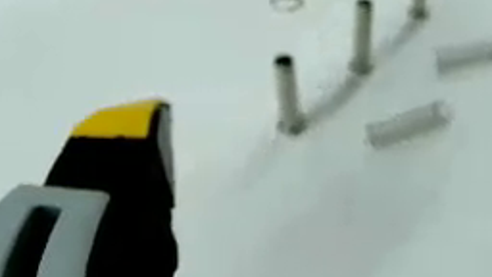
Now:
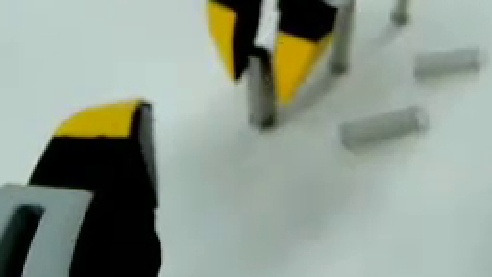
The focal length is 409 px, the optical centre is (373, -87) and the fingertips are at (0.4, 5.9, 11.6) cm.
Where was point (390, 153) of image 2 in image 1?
[414, 150]
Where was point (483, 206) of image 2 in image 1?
out of view
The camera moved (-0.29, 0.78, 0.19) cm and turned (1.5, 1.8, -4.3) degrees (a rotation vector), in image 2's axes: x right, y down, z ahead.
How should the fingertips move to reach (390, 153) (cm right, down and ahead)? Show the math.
Match in image 1: (414, 150)
Lens distortion: large, but it has little effect on this depth
Without the rotation = (414, 150) rotated by (-1.5, -1.8, 4.3) degrees = (383, 166)
Disparity in y = 166 - 153 = 13 px
Pixels from centre = 166 - (-87) = 253 px
Depth = (focal length * move down - pixels from centre * move ahead) / disparity = (409 * 0.78 - 253 * 0.19) / 13 = (319.02 - 48.07) / 13 = 270.95 / 13 = 20.8 cm
Right of the camera ≈ 1.0 cm
Down from the camera ≈ 13.9 cm
Offset = (right, down, depth) - fingertips = (1.0, 13.9, 20.8) - (0.4, 5.9, 11.6) = (0.6, 8.0, 9.2) cm
Between the fingers? no
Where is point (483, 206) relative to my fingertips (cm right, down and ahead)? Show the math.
Match in image 1: out of view, so can't triangulate
Depth by eye ≈ 17.5 cm
Right of the camera ≈ 5.9 cm
Down from the camera ≈ 15.9 cm
Offset = (right, down, depth) - fingertips = (5.9, 15.9, 17.5) - (0.4, 5.9, 11.6) = (5.5, 10.0, 5.9) cm
Between the fingers? no
